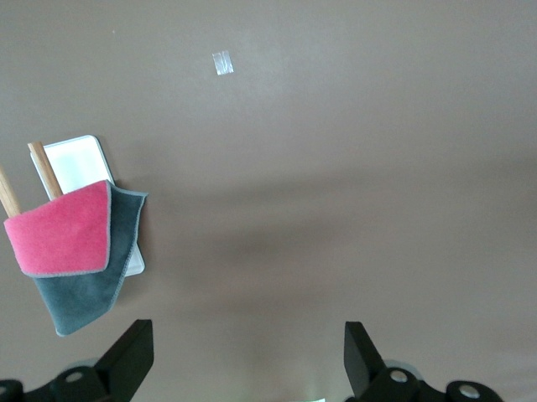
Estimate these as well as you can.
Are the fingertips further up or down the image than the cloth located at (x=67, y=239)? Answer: down
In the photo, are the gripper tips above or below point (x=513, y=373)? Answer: above
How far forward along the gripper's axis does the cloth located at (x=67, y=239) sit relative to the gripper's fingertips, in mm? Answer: 271
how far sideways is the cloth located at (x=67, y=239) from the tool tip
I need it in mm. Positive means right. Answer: -265
